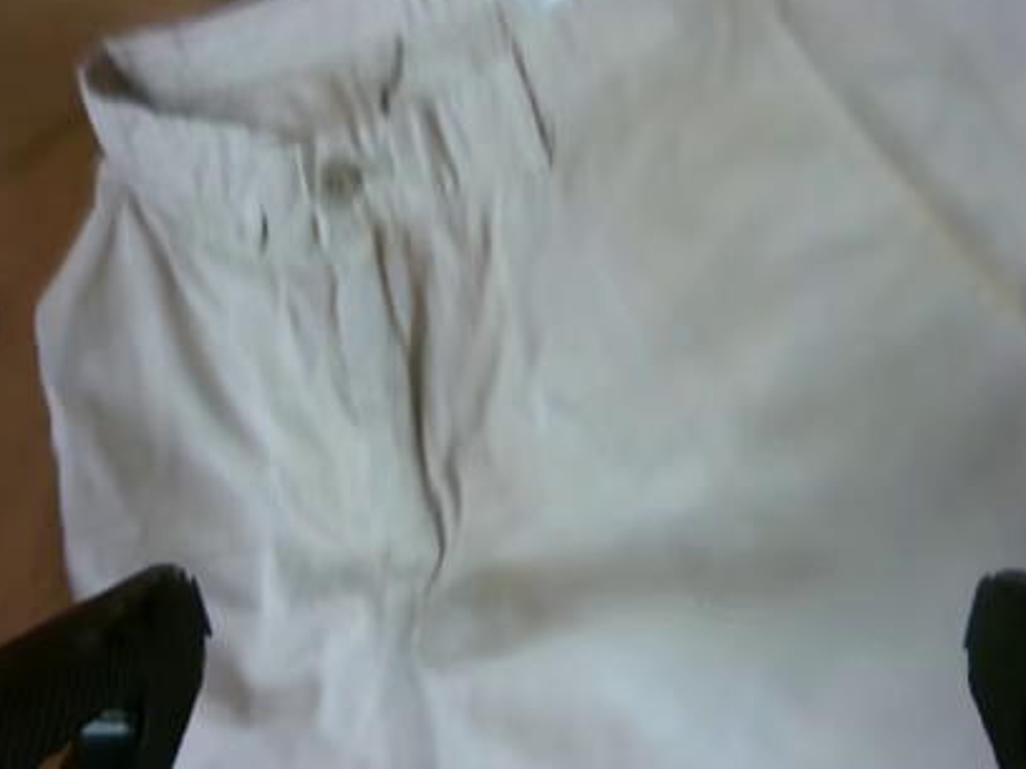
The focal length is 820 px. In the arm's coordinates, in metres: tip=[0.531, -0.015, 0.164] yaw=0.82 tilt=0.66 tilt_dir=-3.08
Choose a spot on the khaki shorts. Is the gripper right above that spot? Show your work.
Khaki shorts: at (623, 329)
Going straight down, the gripper lands at: (872, 432)
Offset right in the picture ≈ -0.085 m
Offset up in the picture ≈ 0.031 m
Picture right, in the arm's axes = (cos(yaw), sin(yaw)) = (cos(0.82), sin(0.82)) = (0.682, 0.731)
Picture up, in the arm's axes = (-sin(yaw), cos(yaw)) = (-0.731, 0.682)
Move = offset right * picture right + offset up * picture up = -0.085 * (0.682, 0.731) + 0.031 * (-0.731, 0.682) = (-0.081, -0.041) m
Target = tip + move = (0.531, -0.015) + (-0.081, -0.041) = (0.450, -0.056) m
Distance to move = sqrt((-0.081)^2 + (-0.041)^2) = 0.091 m
Lined up (within 0.02 m)? 0.091 >= 0.02, so no
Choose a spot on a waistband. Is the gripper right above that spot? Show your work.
Waistband: at (381, 86)
Going straight down, the gripper lands at: (872, 432)
Offset right in the picture ≈ -0.203 m
Offset up in the picture ≈ 0.134 m
Picture right, in the arm's axes = (cos(yaw), sin(yaw)) = (cos(0.82), sin(0.82)) = (0.682, 0.731)
Picture up, in the arm's axes = (-sin(yaw), cos(yaw)) = (-0.731, 0.682)
Move = offset right * picture right + offset up * picture up = -0.203 * (0.682, 0.731) + 0.134 * (-0.731, 0.682) = (-0.236, -0.057) m
Target = tip + move = (0.531, -0.015) + (-0.236, -0.057) = (0.295, -0.072) m
Distance to move = sqrt((-0.236)^2 + (-0.057)^2) = 0.243 m
Lined up (within 0.02 m)? 0.243 >= 0.02, so no
